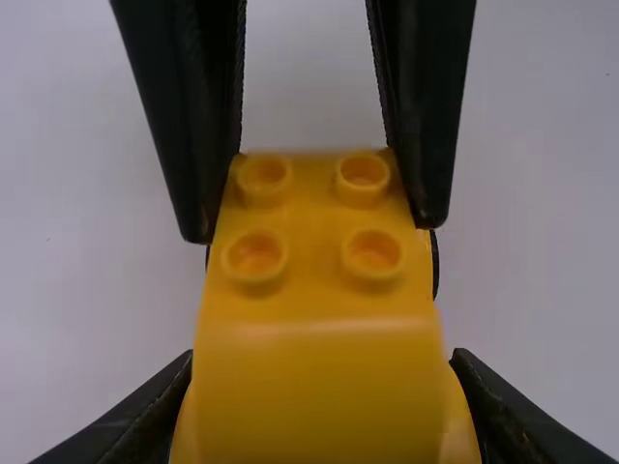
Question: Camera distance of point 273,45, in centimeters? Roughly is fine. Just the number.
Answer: 21

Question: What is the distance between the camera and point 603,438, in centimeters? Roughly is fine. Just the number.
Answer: 9

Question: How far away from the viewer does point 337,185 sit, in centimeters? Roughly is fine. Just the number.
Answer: 7

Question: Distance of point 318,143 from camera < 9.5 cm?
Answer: No

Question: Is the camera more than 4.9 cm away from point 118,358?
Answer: Yes

